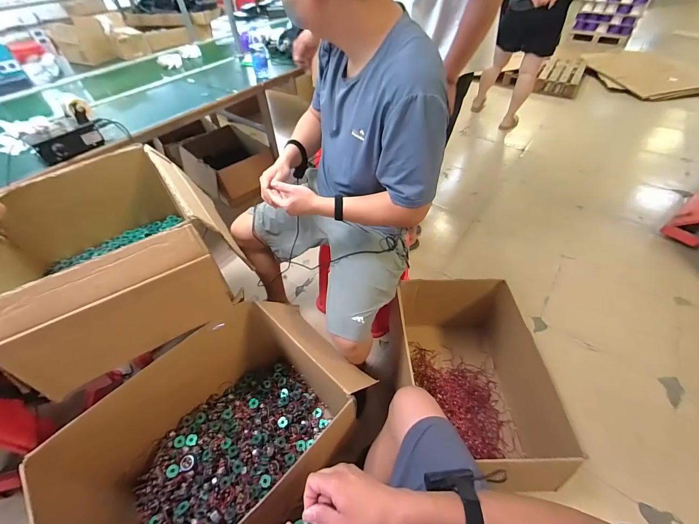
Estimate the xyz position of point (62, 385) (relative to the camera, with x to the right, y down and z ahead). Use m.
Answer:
(-0.694, 0.300, 0.730)

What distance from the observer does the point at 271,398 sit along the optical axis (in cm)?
112.4

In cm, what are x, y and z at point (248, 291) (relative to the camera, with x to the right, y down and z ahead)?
(-52.4, 15.6, 157.0)

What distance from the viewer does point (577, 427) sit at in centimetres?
135.4

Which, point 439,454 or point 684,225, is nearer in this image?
point 439,454

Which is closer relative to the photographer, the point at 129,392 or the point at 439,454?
the point at 439,454

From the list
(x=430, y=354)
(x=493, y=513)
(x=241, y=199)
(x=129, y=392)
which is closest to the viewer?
(x=493, y=513)

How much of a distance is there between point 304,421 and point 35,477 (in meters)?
0.693

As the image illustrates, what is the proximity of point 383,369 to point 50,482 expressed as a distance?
100.2cm

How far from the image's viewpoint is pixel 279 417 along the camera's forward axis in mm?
1079

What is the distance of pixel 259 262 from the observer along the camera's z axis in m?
1.175

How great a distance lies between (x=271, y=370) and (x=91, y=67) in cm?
205.8

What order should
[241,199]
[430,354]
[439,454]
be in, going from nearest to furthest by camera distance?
[439,454]
[430,354]
[241,199]

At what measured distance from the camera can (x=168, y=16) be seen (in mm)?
1956

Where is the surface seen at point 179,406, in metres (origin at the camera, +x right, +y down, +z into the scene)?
(-0.588, 0.502, 1.044)

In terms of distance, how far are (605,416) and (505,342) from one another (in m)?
0.630

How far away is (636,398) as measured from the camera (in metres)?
1.173

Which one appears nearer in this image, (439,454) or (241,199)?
(439,454)

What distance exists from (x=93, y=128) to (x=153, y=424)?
1.022 meters

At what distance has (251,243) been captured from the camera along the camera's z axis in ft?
3.543

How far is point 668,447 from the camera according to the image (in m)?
1.059

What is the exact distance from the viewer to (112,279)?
0.669 meters

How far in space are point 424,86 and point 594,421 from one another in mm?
1555
